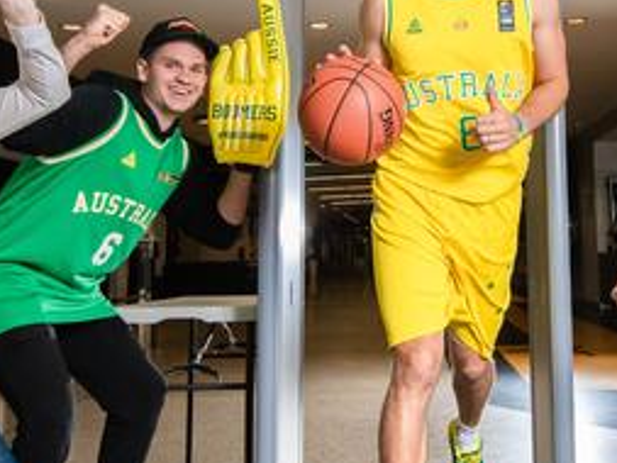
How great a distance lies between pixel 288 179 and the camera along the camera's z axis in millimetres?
2293

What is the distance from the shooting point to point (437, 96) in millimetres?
2058

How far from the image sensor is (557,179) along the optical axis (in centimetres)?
221

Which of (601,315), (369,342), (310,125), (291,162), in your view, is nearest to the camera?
(310,125)

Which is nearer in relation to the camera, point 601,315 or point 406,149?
point 406,149

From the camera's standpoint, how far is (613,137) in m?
14.2

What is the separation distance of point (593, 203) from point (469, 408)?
1379cm

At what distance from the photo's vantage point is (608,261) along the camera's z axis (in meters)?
12.9

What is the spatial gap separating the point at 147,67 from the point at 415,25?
82cm

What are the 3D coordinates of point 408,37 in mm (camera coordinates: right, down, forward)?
(276, -530, 2103)

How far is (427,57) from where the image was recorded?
6.82 ft

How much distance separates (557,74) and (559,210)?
0.39 metres

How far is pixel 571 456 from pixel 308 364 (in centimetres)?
542

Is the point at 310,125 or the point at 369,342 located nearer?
the point at 310,125

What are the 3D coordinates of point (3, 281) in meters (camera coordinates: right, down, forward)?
(-0.78, 0.12, 2.20)

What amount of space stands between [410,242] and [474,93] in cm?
43

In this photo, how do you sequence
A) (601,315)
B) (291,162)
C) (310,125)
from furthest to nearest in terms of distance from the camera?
1. (601,315)
2. (291,162)
3. (310,125)

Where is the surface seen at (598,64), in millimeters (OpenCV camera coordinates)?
(3510, -2013, 9031)

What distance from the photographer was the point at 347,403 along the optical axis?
545cm

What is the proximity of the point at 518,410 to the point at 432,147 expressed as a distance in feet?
11.4

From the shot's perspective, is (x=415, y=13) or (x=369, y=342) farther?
(x=369, y=342)

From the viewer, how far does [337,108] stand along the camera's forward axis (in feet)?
6.25

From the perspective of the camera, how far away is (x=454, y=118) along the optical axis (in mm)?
2043
